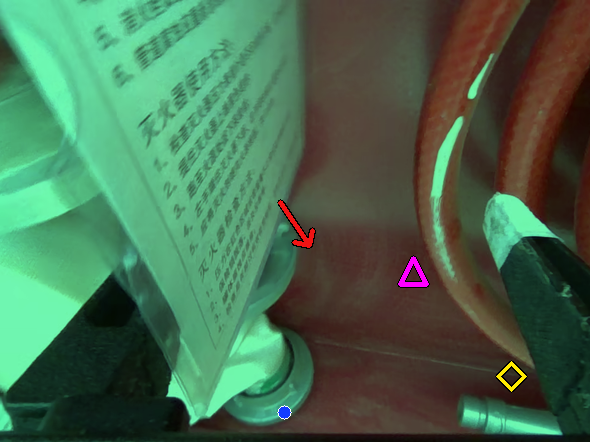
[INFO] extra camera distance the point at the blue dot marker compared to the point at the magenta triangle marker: 9 centimetres.
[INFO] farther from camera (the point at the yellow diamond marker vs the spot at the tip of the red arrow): The point at the yellow diamond marker.
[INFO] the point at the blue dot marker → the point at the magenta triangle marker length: 21 centimetres.
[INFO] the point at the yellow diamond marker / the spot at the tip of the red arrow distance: 30 centimetres.
